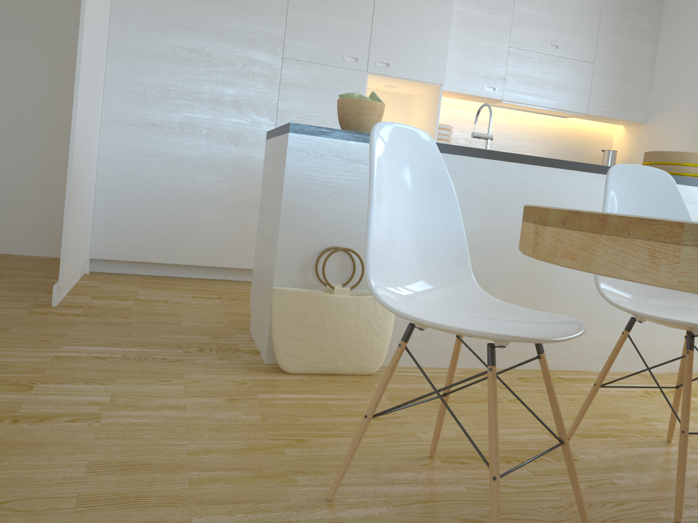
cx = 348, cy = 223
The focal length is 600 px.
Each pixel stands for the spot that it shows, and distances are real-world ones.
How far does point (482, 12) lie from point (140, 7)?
2.51m

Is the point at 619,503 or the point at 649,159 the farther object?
the point at 649,159

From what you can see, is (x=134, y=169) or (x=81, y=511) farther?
(x=134, y=169)

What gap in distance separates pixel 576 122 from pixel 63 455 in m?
5.04

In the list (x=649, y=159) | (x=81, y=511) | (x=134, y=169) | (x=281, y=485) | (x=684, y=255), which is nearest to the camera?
(x=684, y=255)

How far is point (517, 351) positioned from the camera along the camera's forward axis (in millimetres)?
2693

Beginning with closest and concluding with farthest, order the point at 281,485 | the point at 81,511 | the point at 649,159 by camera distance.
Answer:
the point at 81,511, the point at 281,485, the point at 649,159

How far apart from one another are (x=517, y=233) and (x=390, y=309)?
1.51m

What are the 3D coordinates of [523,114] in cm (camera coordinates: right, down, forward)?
(153, -95, 528)

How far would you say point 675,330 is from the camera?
2930 mm

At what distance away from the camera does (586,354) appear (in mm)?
2796

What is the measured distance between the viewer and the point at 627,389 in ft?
8.44

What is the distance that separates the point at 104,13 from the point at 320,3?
1392 mm

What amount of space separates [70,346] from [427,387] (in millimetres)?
1382

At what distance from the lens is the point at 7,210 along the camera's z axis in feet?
13.9

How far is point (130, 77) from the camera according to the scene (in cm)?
382

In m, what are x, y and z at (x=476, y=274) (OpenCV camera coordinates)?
(0.55, 0.22, 2.60)

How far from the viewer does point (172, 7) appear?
3.85 metres

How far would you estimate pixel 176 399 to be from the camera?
1.91 meters

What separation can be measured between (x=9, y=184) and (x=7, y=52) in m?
0.91

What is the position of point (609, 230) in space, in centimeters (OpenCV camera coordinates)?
(27, 1, 64)

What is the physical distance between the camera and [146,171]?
3.89 meters

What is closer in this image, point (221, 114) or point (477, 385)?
point (477, 385)
